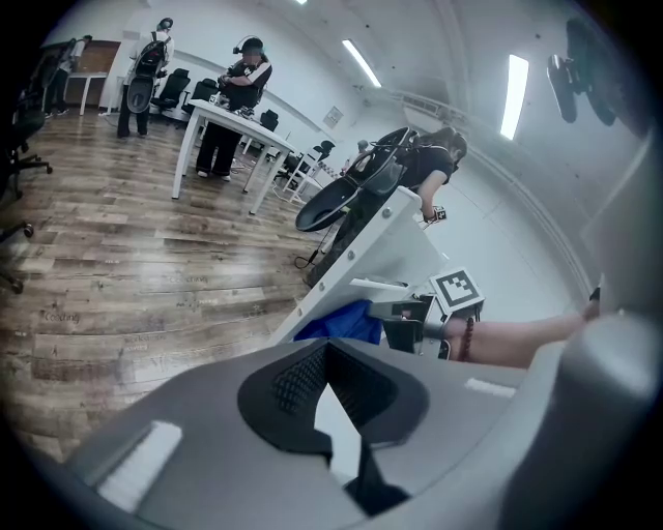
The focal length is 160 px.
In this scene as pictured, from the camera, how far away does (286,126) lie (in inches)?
125.36

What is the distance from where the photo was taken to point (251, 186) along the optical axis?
1.878 meters

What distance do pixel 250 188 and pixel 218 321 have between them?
5.786 ft

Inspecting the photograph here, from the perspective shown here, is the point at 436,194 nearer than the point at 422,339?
No

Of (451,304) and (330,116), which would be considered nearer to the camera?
(451,304)

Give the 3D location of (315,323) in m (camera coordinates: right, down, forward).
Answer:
(-0.018, 0.107, 0.258)

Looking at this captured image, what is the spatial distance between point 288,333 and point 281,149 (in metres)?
1.407

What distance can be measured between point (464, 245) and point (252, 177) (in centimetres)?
357.6

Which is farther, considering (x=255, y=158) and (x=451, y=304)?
(x=255, y=158)

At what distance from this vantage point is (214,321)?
65.8 cm

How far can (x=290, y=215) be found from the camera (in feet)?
6.483

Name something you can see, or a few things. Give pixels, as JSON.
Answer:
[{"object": "table", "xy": [230, 117]}]

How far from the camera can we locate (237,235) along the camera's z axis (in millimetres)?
1162

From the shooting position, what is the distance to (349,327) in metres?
0.251

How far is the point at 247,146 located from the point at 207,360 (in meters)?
3.653

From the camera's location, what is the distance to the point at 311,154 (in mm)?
2043

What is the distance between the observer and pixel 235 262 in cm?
98.6

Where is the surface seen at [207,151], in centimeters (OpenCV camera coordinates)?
(-126.7, -117.7, 122.4)
